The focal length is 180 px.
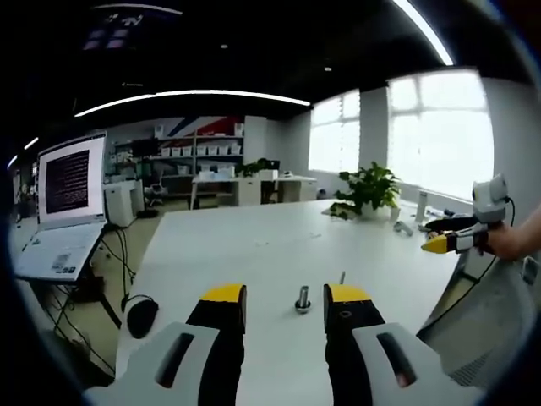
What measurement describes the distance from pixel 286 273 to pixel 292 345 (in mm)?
246

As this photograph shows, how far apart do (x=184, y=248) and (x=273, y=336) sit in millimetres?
476

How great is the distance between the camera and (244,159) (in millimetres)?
5291

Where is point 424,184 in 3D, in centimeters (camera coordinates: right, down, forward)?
(198.3, -31.2, 189.1)

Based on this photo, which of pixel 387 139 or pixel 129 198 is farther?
pixel 129 198

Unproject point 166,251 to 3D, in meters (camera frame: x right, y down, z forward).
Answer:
(-0.421, 0.162, 0.545)

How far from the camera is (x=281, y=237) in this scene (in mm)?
755

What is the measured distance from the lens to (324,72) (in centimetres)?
281.8

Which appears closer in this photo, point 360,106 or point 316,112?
point 360,106

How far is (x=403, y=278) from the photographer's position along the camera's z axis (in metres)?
0.435

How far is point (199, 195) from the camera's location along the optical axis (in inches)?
174.54

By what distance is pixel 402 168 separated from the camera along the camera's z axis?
220.0cm

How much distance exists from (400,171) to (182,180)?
17.307 ft

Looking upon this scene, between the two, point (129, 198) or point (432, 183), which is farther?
point (129, 198)

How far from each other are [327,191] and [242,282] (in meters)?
3.755

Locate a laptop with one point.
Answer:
[63,203]

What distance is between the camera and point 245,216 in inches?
40.28

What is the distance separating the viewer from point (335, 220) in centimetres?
100.7
